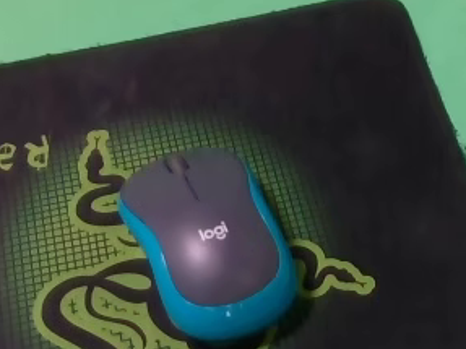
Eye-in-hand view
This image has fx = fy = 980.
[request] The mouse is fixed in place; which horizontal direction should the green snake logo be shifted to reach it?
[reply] right
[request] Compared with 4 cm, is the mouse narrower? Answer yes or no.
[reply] no
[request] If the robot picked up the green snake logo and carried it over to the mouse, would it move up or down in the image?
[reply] up
